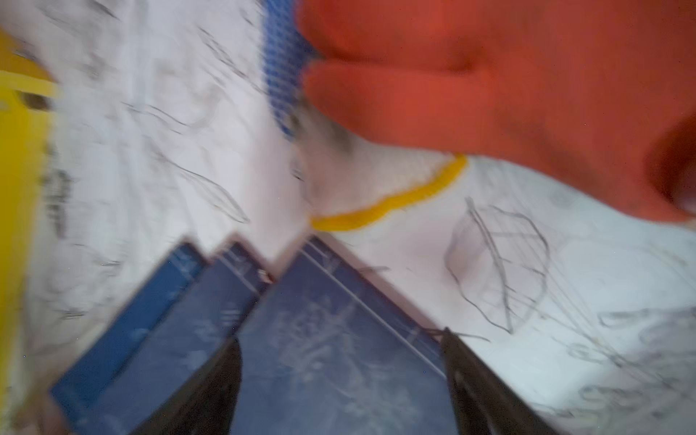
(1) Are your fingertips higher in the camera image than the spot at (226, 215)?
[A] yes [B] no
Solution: [B]
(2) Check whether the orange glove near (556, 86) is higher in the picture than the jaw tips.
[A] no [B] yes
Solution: [B]
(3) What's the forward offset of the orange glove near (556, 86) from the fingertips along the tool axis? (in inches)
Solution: 0.7 inches
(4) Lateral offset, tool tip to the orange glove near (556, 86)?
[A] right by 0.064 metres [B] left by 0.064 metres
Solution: [A]
